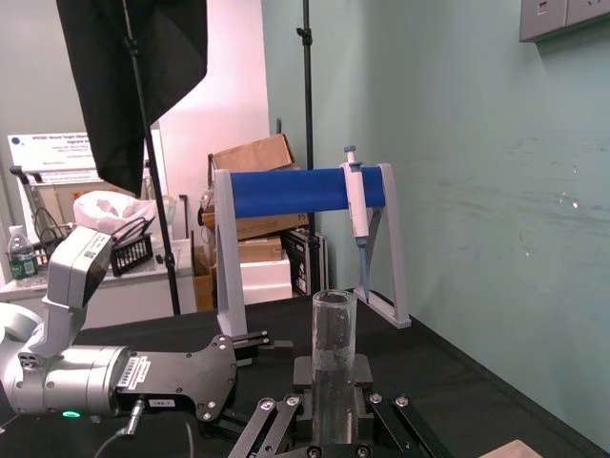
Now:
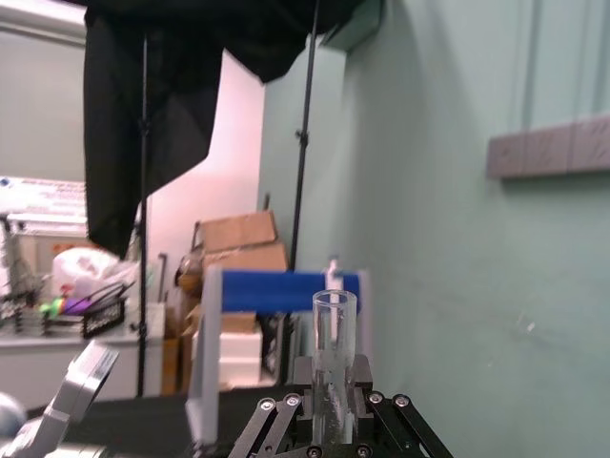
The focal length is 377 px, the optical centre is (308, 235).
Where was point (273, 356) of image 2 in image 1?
[303, 279]
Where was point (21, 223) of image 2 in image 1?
[37, 174]
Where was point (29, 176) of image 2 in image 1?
[38, 132]
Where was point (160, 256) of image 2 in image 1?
[181, 196]
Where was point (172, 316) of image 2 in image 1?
[202, 253]
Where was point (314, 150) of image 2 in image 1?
[320, 54]
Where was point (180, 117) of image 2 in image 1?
[170, 33]
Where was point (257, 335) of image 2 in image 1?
[285, 261]
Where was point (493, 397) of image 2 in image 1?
[532, 285]
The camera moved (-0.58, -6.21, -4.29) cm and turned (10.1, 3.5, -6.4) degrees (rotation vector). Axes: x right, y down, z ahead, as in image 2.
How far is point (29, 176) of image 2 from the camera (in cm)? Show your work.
Same point in image 1: (38, 132)
Lens distortion: small
Without the rotation = (38, 132) rotated by (-10.1, -3.5, 6.4) degrees = (23, 167)
Disparity in y = 167 - 176 = -9 px, too small to triangulate
Estimated depth ≈ 238.3 cm
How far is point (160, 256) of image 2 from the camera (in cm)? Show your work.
Same point in image 1: (181, 196)
Lens distortion: small
Without the rotation = (181, 196) rotated by (-10.1, -3.5, 6.4) degrees = (157, 247)
Disparity in y = 247 - 256 = -9 px, too small to triangulate
Estimated depth ≈ 255.1 cm
